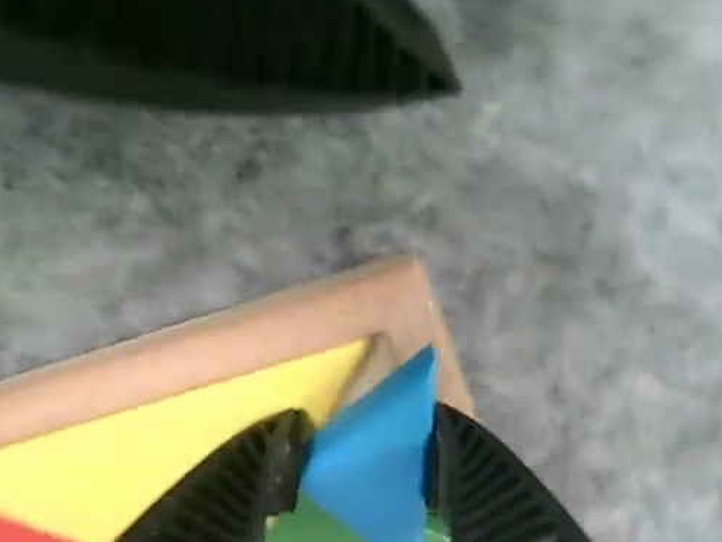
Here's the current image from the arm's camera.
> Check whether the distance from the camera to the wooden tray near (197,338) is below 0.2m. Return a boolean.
true
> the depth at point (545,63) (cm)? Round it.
10cm
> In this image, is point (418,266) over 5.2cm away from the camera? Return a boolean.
true
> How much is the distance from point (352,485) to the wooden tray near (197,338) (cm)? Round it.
4cm
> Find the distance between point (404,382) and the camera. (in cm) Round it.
11cm
